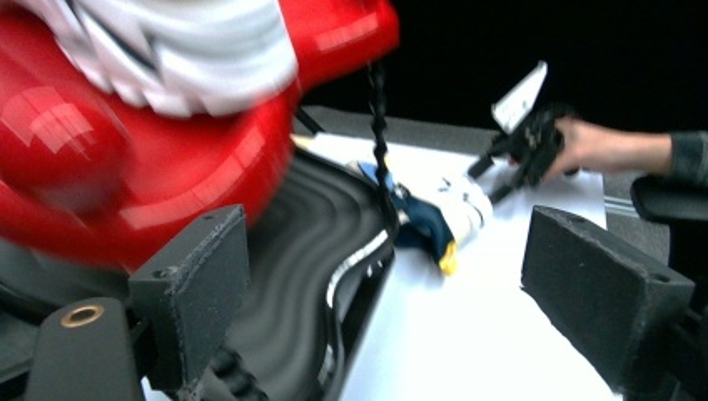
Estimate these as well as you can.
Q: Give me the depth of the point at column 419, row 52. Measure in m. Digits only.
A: 1.447
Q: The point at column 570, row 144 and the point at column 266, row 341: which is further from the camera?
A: point at column 570, row 144
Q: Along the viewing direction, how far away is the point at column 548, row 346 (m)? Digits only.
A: 0.388
